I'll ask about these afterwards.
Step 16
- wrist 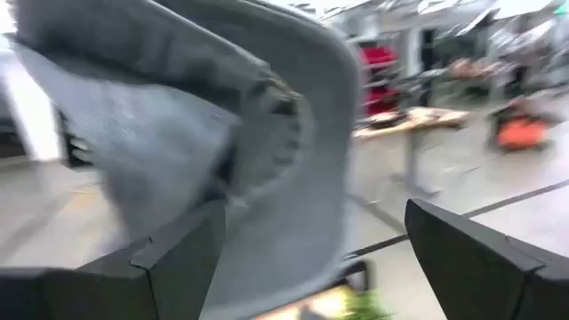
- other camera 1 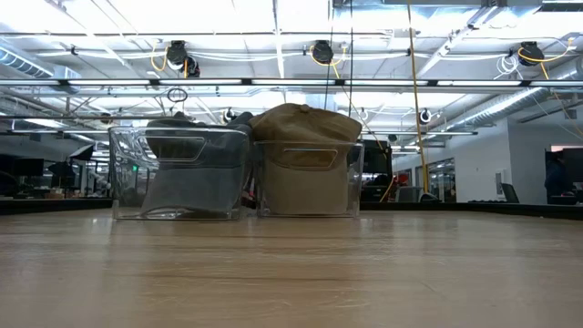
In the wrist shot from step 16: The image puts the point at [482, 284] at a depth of 0.07 m.
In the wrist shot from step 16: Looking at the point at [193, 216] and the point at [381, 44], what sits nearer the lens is the point at [193, 216].
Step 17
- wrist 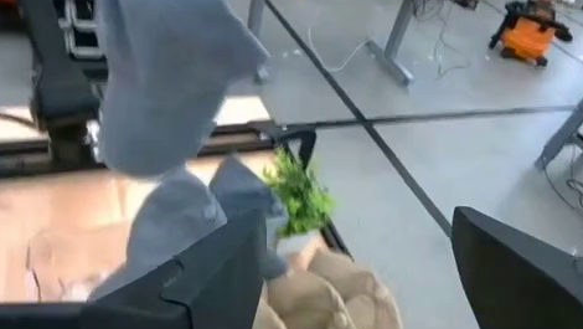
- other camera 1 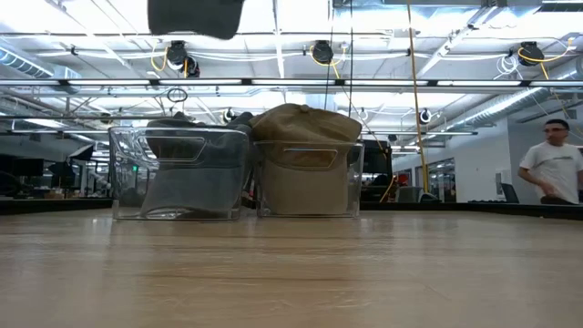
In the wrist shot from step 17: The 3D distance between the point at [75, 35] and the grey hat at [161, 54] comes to 2.20 m.
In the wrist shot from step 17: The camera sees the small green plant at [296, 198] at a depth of 0.56 m.
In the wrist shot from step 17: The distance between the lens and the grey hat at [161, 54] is 0.25 m.
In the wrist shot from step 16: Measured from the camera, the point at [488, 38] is 5.44 m away.
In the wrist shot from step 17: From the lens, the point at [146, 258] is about 0.47 m away.
